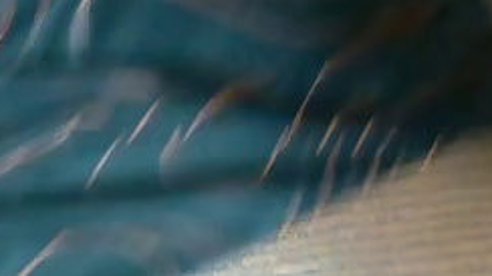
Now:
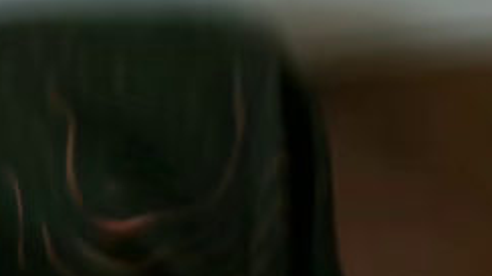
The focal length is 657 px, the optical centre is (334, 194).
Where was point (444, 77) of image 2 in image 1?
out of view
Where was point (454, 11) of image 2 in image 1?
out of view
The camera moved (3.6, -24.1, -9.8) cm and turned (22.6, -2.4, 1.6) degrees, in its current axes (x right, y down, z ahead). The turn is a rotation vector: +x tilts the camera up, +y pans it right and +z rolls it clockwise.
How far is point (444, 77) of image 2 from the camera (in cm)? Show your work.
Same point in image 1: out of view, so can't triangulate
Estimated depth ~ 49.5 cm
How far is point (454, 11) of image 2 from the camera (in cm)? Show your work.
Same point in image 1: out of view, so can't triangulate
Estimated depth ~ 42.5 cm
